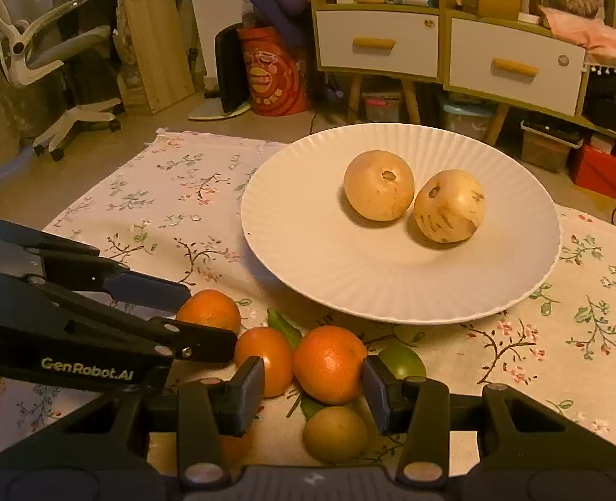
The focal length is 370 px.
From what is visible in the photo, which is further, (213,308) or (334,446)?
(213,308)

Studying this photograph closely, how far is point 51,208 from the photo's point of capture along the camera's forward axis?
1.073 metres

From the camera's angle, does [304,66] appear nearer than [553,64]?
No

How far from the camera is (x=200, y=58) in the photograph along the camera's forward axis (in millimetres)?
1644

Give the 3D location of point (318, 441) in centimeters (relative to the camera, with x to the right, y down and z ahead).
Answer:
(0.4, 8.2, 14.4)

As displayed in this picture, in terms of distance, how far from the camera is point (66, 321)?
0.339 ft

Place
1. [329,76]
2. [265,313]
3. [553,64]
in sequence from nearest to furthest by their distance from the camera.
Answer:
[265,313] < [553,64] < [329,76]

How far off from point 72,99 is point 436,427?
204.5cm

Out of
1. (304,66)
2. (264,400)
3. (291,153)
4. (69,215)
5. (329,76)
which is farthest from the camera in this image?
(304,66)

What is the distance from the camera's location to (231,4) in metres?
1.336

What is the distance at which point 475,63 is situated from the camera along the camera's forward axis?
815 mm

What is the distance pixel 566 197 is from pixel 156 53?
1.719 metres

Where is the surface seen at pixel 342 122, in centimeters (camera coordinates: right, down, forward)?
(11.2, -43.0, 118.6)

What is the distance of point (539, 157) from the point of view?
89.8 centimetres

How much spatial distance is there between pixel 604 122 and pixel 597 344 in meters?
0.883

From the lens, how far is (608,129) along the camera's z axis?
691 mm

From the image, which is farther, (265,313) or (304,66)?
(304,66)

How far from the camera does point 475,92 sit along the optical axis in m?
0.871

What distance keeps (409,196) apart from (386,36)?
2.837 feet

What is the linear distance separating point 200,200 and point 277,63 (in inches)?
41.23

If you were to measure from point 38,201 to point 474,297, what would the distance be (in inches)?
59.13

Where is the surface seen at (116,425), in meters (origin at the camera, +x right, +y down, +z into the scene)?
(-0.040, 0.036, 0.064)

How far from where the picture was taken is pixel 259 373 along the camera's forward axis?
12.1cm
